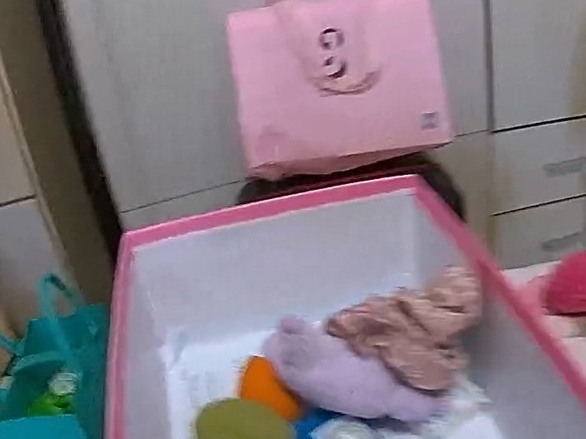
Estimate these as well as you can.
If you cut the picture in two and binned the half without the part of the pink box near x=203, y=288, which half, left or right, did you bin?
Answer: right
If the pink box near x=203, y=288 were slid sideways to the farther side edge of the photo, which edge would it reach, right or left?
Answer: right
